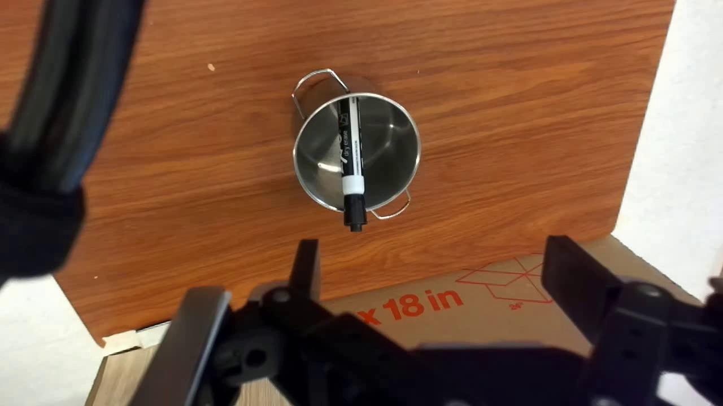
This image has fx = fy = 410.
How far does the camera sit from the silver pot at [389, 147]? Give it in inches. approximately 14.8 in
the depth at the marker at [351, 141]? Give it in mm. approximately 341 mm
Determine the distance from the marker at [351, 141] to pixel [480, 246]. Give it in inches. approximately 9.3 in
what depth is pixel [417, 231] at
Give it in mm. approximately 461 mm
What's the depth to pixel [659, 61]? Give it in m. approximately 0.410 m
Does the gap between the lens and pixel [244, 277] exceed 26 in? no
